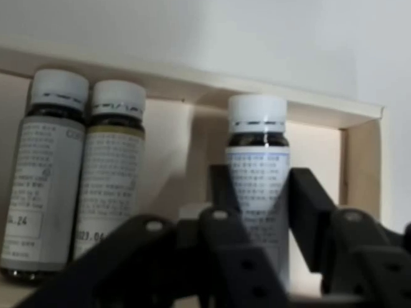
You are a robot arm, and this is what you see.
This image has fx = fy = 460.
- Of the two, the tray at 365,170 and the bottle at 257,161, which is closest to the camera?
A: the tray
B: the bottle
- B
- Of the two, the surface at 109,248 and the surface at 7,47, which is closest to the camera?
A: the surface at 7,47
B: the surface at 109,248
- B
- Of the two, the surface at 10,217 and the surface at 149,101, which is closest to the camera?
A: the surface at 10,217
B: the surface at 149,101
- A
